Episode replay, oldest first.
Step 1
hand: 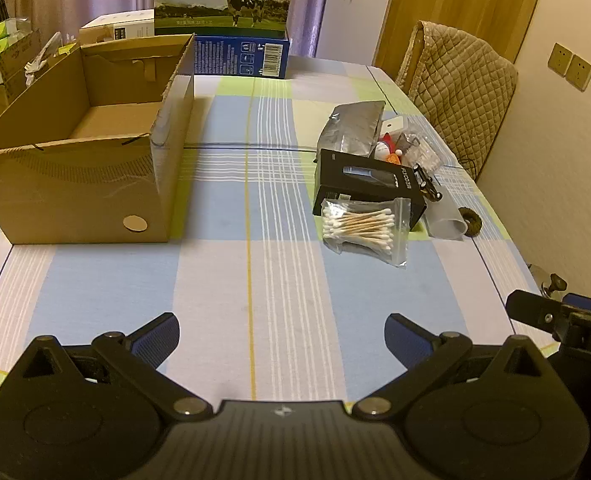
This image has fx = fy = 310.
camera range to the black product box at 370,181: 0.360m.
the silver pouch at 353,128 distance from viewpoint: 0.440m.
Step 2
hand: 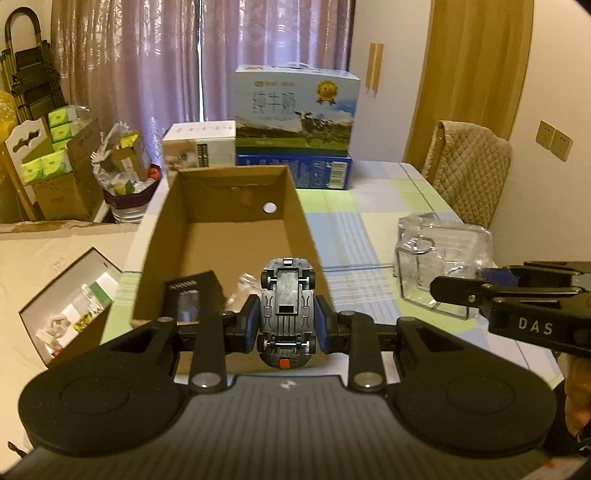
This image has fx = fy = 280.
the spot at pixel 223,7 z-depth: 1.041m.
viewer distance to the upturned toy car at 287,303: 0.140m.
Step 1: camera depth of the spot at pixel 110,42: 0.362m.
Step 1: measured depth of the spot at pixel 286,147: 0.450m.
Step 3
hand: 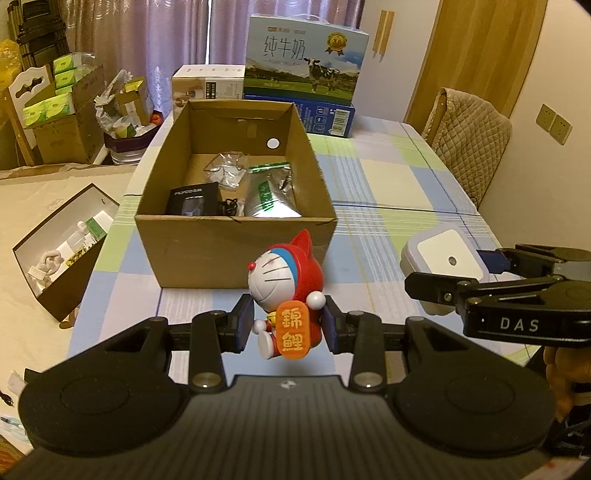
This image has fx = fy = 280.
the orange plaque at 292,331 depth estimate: 0.126m.
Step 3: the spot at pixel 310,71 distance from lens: 0.555m.
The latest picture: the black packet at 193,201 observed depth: 0.374m.
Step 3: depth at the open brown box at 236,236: 0.271m.
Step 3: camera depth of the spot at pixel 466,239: 0.193m.
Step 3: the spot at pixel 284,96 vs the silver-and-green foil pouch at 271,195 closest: The silver-and-green foil pouch at 271,195.
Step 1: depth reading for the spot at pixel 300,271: 0.320m.
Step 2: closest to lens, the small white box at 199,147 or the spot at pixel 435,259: The spot at pixel 435,259.
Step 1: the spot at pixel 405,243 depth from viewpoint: 0.361m.
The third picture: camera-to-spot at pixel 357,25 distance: 1.157m.
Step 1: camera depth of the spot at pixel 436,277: 0.345m.
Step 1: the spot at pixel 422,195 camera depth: 0.364m.
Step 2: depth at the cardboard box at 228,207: 0.534m.
